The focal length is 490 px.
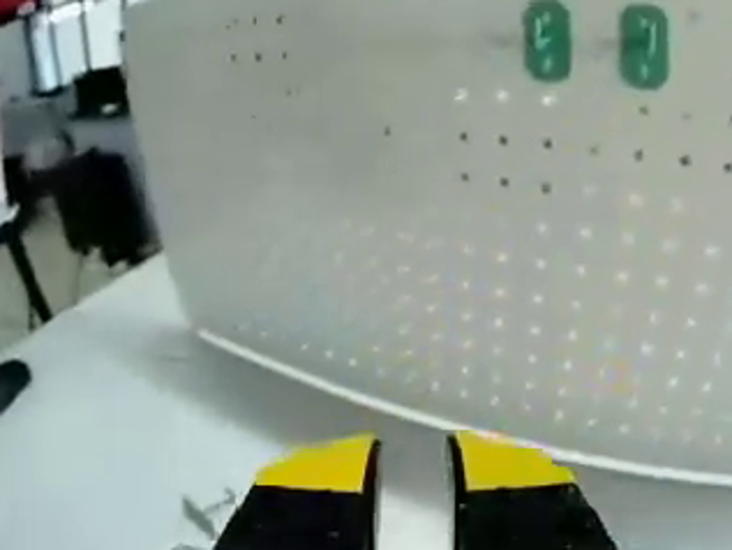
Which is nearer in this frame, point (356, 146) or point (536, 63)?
point (536, 63)

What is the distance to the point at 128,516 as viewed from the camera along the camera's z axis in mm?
339

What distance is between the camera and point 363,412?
1.443 ft

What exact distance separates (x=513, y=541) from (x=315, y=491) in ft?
0.115

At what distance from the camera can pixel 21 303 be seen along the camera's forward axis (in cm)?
231.0

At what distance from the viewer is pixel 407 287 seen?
0.355m

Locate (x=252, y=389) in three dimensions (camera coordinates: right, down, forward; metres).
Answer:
(-0.114, 0.117, 0.477)

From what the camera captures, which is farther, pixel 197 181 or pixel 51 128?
pixel 51 128

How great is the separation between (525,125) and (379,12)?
0.362ft

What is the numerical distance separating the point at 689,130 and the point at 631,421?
21.6cm

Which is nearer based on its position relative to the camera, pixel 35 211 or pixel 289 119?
pixel 289 119

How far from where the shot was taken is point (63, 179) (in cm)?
241.0

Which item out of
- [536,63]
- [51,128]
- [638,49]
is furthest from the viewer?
[51,128]

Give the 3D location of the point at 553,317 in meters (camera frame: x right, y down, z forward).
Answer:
(0.121, 0.030, 0.304)

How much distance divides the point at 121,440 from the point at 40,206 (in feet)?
12.959

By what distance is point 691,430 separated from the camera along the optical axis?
290 mm

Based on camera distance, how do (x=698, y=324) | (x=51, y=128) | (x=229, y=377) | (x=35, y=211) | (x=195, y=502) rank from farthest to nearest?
1. (x=51, y=128)
2. (x=35, y=211)
3. (x=229, y=377)
4. (x=195, y=502)
5. (x=698, y=324)

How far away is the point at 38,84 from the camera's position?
4.378m

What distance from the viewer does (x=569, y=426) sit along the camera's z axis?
1.129ft

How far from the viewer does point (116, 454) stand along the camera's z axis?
1.316 feet

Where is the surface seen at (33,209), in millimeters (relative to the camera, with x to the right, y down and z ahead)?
(-2792, -435, 3382)

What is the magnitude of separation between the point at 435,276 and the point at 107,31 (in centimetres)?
557.0

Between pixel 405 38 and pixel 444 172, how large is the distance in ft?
0.280
